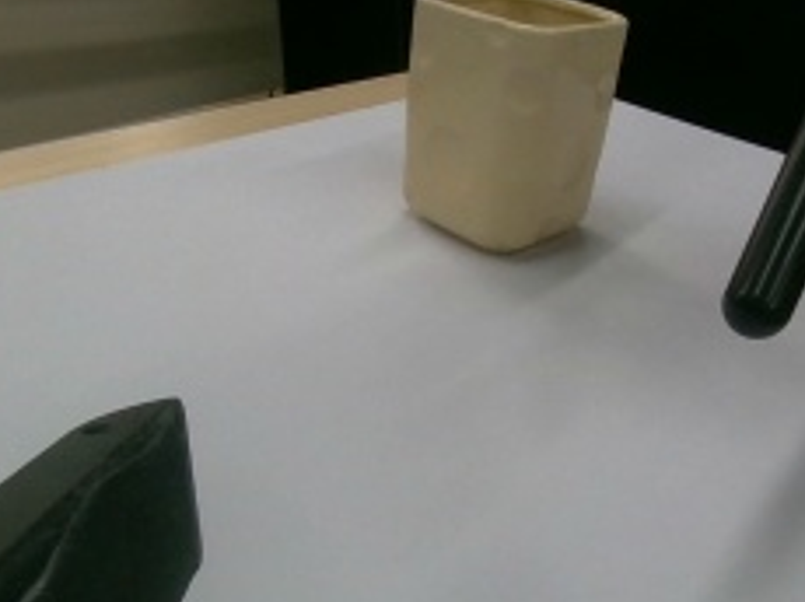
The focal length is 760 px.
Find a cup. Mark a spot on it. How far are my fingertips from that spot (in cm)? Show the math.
Where the fingertips would meet: pixel (534, 429), depth ≈ 11.4 cm
Cup: pixel (516, 47), depth ≈ 31.8 cm
Ahead = object depth − fingertip depth = 31.8 − 11.4 = 20.4 cm
Right of the fingertips ≈ 1.0 cm
Down from the fingertips ≈ -14.7 cm
Straight-line distance = √(ahead² + right² + down²) = √(20.4² + 1.0² + (-14.7)²) = 25.2 cm
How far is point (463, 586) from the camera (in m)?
0.22
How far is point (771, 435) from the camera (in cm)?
29.0
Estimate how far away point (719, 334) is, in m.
0.35
